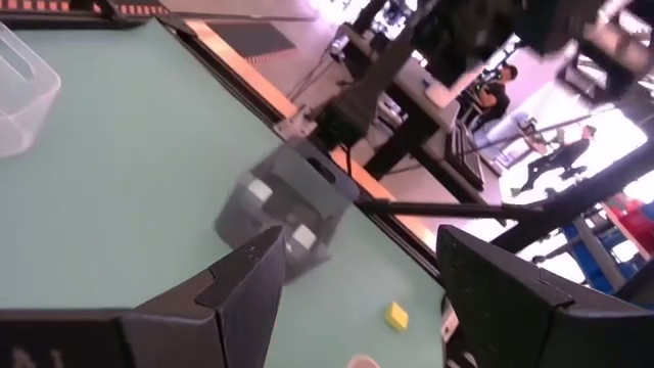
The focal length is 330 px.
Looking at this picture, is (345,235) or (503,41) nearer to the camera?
(503,41)

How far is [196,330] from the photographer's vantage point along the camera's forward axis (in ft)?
0.173

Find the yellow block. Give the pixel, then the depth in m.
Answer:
(396,317), 0.483 m

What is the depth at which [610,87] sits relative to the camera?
0.642 feet

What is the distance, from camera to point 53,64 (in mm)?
400

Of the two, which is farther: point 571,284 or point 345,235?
point 345,235

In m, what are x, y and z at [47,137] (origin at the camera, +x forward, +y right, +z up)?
(0.337, -0.290, 0.051)

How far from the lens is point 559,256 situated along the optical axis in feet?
11.529

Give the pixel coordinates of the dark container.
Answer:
[286,221]

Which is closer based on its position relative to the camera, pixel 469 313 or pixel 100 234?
pixel 469 313

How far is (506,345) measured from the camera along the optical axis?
7.1cm

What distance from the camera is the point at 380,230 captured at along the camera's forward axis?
2.031 ft

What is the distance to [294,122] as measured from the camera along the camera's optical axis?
26.14 inches

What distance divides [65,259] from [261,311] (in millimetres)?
288

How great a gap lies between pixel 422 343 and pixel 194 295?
0.509 meters

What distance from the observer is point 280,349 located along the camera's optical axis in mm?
350

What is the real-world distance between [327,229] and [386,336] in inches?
6.68

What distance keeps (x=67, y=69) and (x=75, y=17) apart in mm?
112

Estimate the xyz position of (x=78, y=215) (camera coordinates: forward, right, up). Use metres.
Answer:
(0.309, -0.237, -0.026)
